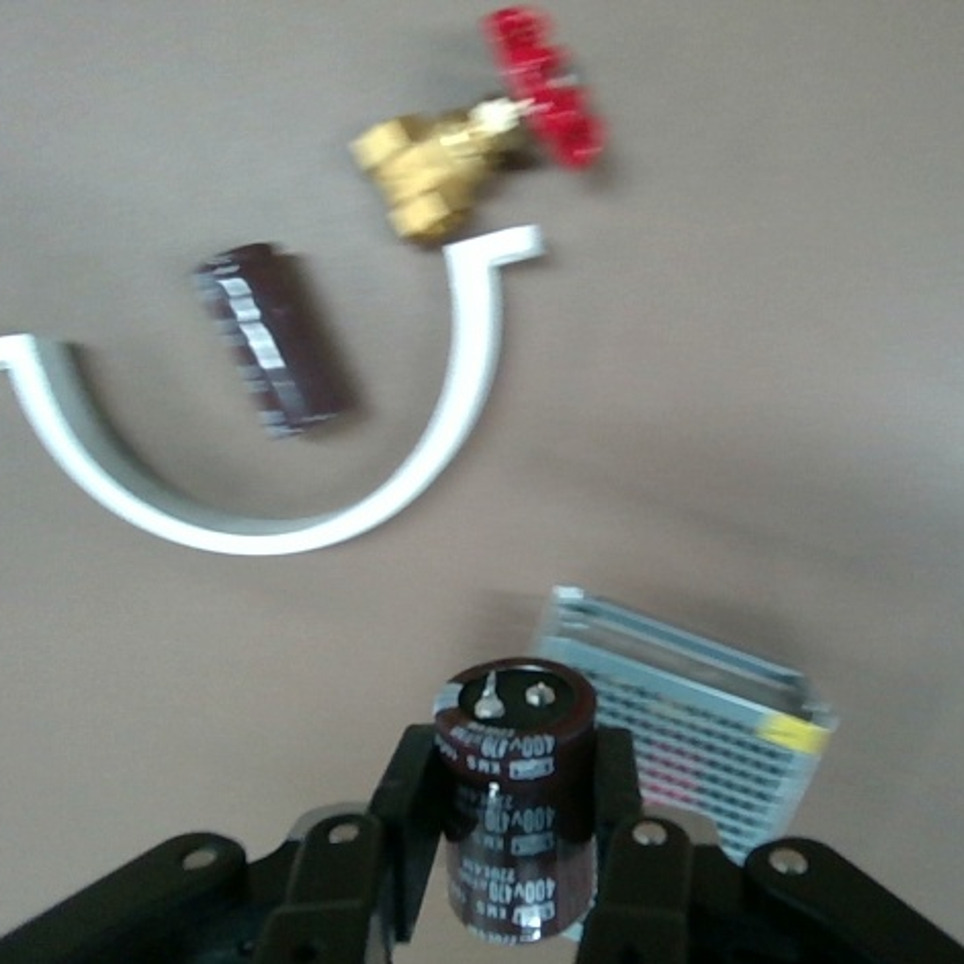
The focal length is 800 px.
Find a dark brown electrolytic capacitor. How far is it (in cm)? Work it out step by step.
Location: (520, 821)
Endpoints: (515, 658), (515, 942)
Span in pixels = 942 - 658 = 284 px
Actual span ≈ 5.1 cm
Distance from the camera = focal length * actual span / span in pixels = 800 * 5.1 / 284 = 14.4 cm
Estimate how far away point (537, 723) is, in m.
0.14
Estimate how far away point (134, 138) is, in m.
0.27
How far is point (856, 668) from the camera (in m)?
0.31
